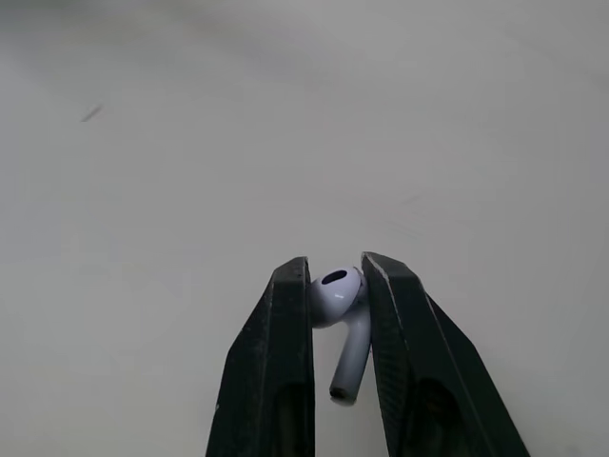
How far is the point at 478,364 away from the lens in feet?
0.213

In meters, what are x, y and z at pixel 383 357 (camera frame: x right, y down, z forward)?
(0.016, 0.027, 0.076)

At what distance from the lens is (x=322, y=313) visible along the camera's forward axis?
86 millimetres

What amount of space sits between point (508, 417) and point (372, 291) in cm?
3.6

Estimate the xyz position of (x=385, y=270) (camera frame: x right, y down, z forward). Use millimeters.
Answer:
(17, 9, 80)

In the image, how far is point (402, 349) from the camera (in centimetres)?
6.4

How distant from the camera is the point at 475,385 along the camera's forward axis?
0.200 ft

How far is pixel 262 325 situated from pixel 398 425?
0.102 feet

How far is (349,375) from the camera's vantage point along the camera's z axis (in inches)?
3.06

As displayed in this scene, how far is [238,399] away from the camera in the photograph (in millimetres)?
61

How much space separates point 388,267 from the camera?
0.082 metres

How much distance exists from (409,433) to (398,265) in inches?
1.34

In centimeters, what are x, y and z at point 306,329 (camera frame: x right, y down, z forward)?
(0.0, 1.9, 6.8)

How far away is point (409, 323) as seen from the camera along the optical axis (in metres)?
0.067

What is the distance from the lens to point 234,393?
0.062 meters
